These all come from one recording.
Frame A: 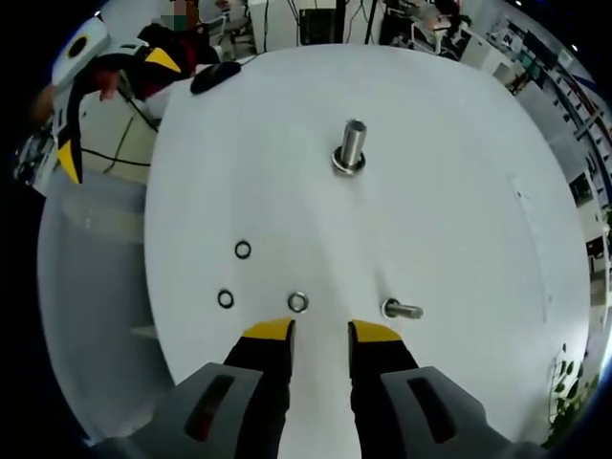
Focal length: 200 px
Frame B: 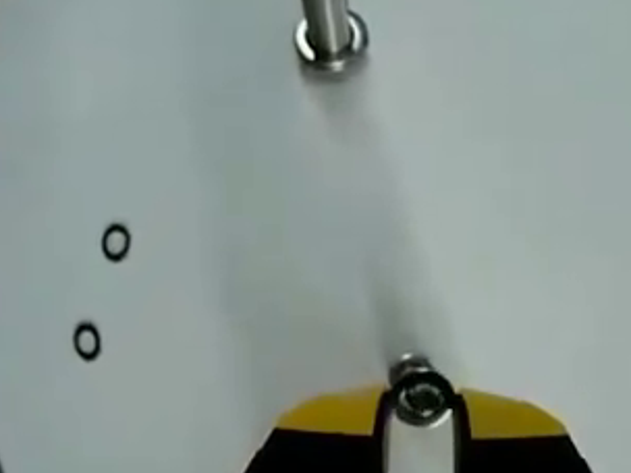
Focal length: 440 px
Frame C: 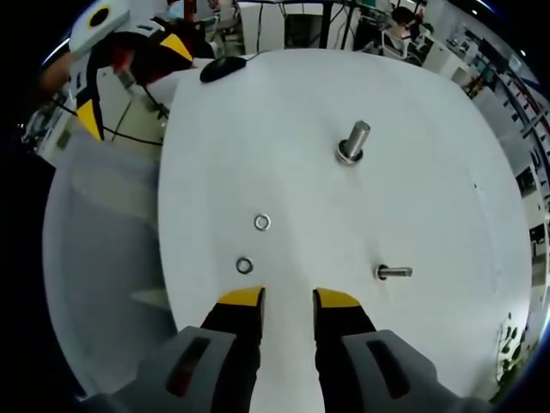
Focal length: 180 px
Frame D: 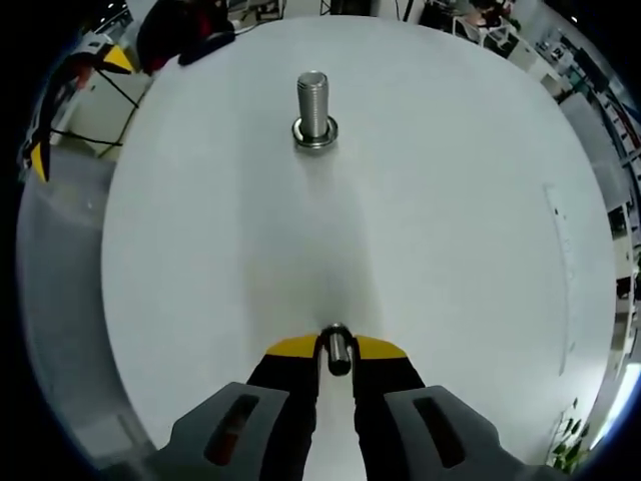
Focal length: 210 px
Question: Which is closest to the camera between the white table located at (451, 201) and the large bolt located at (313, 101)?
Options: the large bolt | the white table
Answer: the large bolt

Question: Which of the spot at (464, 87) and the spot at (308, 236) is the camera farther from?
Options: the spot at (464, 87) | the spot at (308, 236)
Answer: the spot at (464, 87)

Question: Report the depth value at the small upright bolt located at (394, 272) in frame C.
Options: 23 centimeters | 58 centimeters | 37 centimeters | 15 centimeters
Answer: 15 centimeters

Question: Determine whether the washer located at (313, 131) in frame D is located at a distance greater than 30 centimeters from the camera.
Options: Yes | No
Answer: No

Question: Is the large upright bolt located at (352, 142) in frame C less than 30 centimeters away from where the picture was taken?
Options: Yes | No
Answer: Yes

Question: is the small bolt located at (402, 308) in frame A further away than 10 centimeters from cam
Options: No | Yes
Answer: Yes

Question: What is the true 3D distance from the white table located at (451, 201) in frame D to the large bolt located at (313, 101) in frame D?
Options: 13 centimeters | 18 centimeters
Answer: 13 centimeters

